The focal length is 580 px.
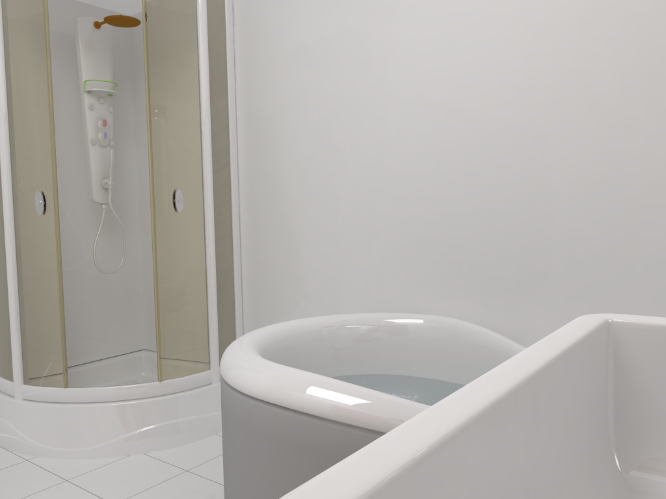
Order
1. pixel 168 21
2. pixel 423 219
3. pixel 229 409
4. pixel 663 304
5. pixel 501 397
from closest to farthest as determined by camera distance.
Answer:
pixel 501 397, pixel 229 409, pixel 663 304, pixel 423 219, pixel 168 21

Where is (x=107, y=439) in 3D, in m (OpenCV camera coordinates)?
(-0.99, 0.83, 2.53)

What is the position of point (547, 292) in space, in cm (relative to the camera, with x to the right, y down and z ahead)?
(76, 15, 205)

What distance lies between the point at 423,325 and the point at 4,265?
190cm

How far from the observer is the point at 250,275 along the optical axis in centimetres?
294

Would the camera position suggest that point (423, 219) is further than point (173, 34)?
No

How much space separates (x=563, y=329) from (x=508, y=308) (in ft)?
5.07

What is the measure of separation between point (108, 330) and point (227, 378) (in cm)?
197

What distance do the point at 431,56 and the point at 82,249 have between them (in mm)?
2131

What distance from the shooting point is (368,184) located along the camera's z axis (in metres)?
2.47

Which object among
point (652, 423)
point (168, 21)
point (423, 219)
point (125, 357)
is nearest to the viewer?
point (652, 423)

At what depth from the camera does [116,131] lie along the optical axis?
3328mm

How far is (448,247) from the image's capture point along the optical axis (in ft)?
7.43

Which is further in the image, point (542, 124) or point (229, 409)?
point (542, 124)

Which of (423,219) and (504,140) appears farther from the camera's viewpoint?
(423,219)

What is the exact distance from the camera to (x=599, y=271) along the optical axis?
1937 millimetres

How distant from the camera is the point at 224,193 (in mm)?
2847

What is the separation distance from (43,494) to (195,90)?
5.91ft

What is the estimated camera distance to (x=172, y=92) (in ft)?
8.47

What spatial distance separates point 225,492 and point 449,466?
1.53 metres

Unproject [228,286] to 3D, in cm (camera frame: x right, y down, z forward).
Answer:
(-52, 18, 289)

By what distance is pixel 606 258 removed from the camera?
75.7 inches

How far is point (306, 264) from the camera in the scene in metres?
2.71
